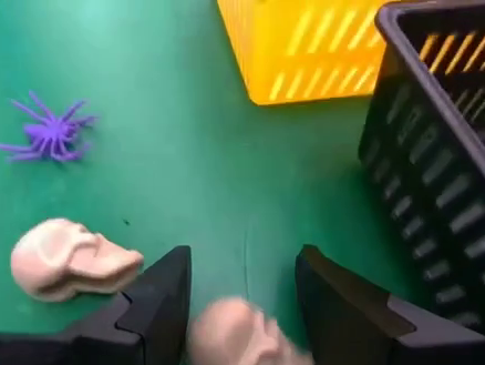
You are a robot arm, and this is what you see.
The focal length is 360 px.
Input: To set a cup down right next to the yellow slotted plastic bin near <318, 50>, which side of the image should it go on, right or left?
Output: Right.
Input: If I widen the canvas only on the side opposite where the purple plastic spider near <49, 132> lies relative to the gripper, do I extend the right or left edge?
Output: Right.
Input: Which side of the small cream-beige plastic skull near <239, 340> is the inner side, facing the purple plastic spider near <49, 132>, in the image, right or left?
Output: Left.
